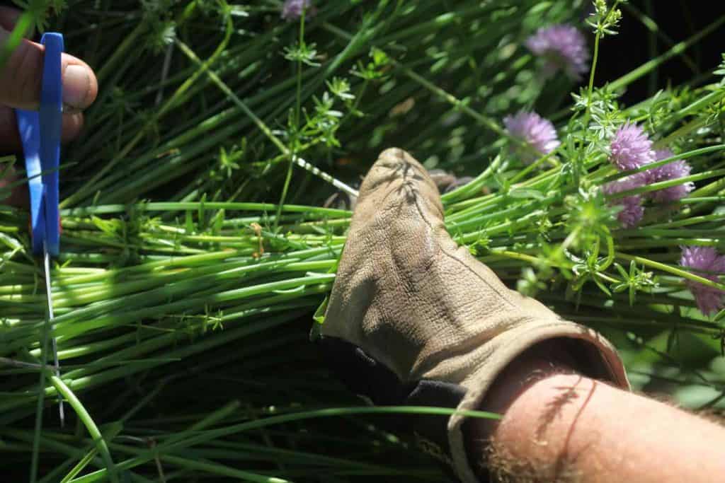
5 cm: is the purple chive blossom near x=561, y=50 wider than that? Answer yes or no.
No
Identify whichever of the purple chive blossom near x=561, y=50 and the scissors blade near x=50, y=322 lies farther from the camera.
purple chive blossom
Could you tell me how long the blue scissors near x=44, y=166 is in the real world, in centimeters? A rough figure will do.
18
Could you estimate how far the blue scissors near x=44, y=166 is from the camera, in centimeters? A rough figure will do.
49
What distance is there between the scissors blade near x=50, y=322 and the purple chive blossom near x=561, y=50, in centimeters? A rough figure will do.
32
